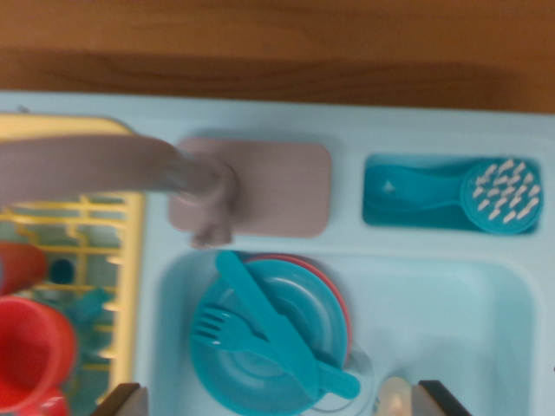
Q1. Check whether the distance from the camera to the light blue plastic sink at pixel 434,303 is below 20 cm.
A1. no

Q2. From where this photo was taken, how far away is the stacked blue plastic plates at pixel 251,377?
A2. 33.5 cm

Q3. From the camera, how far is the point at 345,230?
A3. 28.1 cm

Q4. Please verify whether the lens is less than 6.9 cm from the point at 59,165.
A4. no

Q5. Please report the distance between the lens and the point at 42,170.
A5. 13.1 cm

Q6. Please tell me whether the point at 275,174 or the point at 80,241 is farther from the camera.
A6. the point at 80,241

